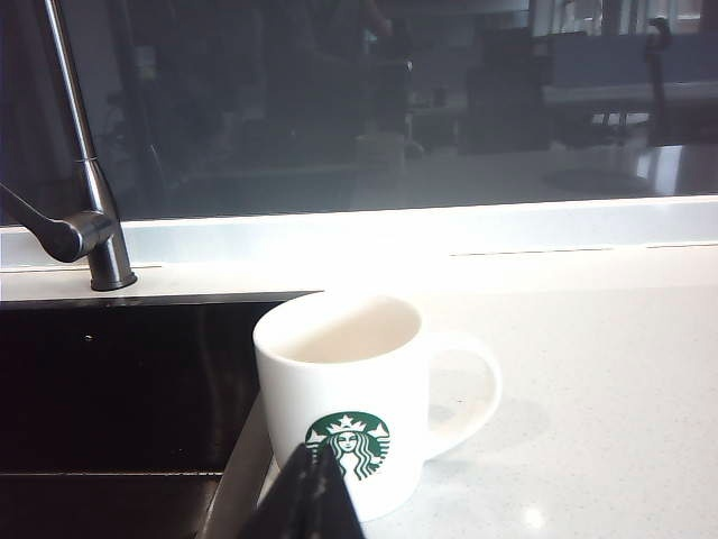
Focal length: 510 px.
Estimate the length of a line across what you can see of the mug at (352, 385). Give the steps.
Real size ≈ 12.2 cm
Edges: (258, 322), (448, 450)
Apparent size = √((448 - 258)² + (450 - 322)²) = 229 px
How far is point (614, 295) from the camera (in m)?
0.479
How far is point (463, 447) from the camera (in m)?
0.291
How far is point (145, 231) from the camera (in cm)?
62.3
